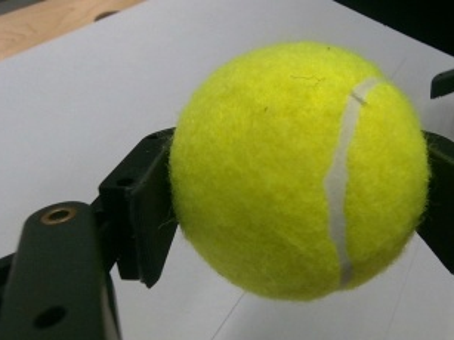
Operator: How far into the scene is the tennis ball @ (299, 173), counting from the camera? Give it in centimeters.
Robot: 5.4
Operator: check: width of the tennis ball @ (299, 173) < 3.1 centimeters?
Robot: No.
